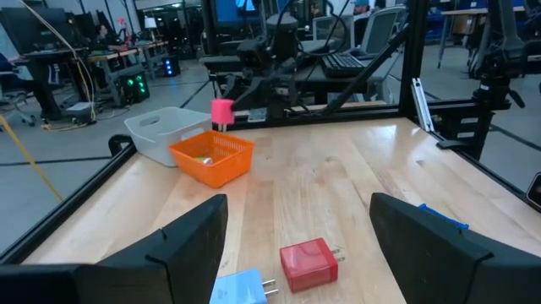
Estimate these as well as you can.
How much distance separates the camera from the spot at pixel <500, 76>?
Approximately 70.1 cm.
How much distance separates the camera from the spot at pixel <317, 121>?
Approximately 75.4 cm.
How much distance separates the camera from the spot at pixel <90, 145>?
Approximately 302.1 cm.
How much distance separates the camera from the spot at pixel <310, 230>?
Approximately 38.3 cm.
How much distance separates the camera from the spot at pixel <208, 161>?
Approximately 54.0 cm.
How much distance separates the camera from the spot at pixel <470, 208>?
Approximately 39.5 cm.
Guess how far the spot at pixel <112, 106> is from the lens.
Approximately 439.0 cm.
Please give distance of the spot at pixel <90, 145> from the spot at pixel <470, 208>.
Approximately 350.3 cm.
